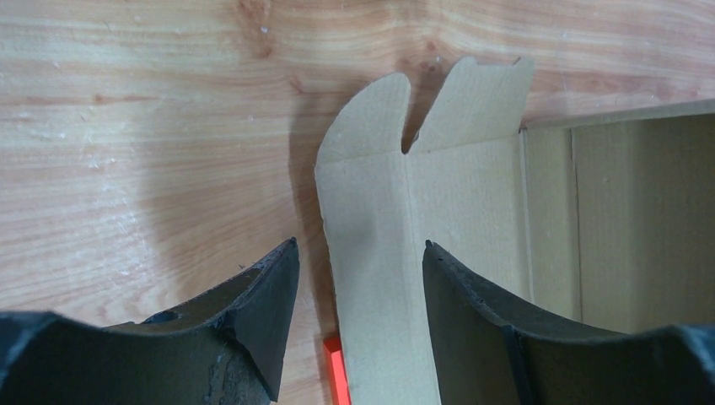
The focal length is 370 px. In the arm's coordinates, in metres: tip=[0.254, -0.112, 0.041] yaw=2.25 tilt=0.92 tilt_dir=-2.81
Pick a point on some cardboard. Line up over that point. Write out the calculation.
Cardboard: pixel (567, 204)
Spot straight below the gripper: (340, 241)
Gap right in the picture ≈ 0.153 m
Gap up in the picture ≈ 0.016 m
Picture right, in the arm's axes = (cos(yaw), sin(yaw)) = (cos(2.25), sin(2.25)) = (-0.628, 0.778)
Picture up, in the arm's axes = (-sin(yaw), cos(yaw)) = (-0.778, -0.628)
Move = gap right × picture right + gap up × picture up = 0.153 × (-0.628, 0.778) + 0.016 × (-0.778, -0.628) = (-0.109, 0.109) m
New position = tip + move = (0.254, -0.112) + (-0.109, 0.109) = (0.145, -0.003) m
Length of the move = √((-0.109)² + 0.109²) = 0.154 m
Lined up before the move (within 0.02 m)? 0.154 ≥ 0.02, so no
